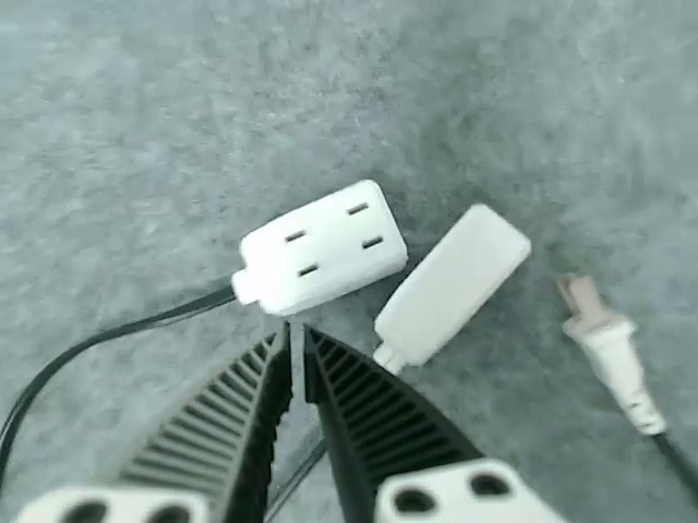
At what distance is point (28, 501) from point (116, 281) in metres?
0.076

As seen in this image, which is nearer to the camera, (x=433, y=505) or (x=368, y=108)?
(x=433, y=505)

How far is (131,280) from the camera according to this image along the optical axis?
0.160 m

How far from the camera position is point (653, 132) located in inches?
5.90

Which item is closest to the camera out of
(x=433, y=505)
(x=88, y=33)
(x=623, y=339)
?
(x=433, y=505)

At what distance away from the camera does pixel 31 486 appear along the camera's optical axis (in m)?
0.160

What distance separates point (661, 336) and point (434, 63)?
10.8cm

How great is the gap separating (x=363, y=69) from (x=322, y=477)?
0.128m

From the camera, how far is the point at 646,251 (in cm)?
14.9

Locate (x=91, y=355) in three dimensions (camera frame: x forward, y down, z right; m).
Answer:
(0.160, 0.032, -0.079)

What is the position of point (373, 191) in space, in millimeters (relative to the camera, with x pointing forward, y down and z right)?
(147, -20, 11)

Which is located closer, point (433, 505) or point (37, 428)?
point (433, 505)

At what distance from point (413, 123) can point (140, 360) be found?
0.115 metres

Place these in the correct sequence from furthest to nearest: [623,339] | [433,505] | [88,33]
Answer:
[88,33], [623,339], [433,505]

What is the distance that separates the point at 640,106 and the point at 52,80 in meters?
0.188

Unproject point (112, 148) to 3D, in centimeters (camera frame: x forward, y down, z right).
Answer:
(16.3, -3.5, -7.3)

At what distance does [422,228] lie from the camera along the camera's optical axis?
0.521ft

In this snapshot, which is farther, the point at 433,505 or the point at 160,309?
the point at 160,309

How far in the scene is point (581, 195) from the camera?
153 millimetres

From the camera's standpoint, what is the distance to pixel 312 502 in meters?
0.148

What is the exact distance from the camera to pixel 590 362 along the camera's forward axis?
14.8 cm

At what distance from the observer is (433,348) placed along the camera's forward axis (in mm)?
145

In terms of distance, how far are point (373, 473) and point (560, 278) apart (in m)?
0.098
